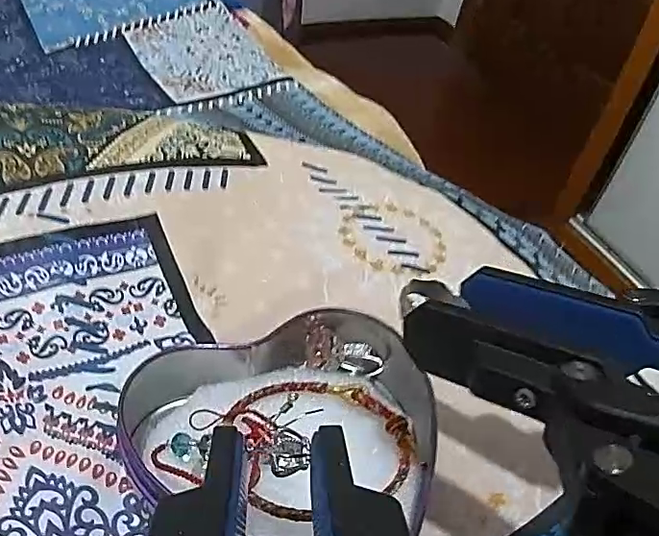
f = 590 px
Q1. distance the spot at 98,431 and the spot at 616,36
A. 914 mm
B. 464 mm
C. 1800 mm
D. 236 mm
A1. C

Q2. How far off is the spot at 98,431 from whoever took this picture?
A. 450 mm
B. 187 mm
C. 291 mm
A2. B

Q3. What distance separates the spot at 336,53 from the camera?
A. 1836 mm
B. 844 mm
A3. A

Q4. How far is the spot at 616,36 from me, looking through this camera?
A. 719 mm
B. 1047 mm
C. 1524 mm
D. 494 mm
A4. C

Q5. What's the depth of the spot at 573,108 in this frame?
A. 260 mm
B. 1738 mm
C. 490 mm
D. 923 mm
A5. B

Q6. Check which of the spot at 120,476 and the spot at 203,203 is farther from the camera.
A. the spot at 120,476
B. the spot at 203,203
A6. B

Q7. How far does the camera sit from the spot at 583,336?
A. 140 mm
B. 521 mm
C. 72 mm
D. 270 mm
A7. A

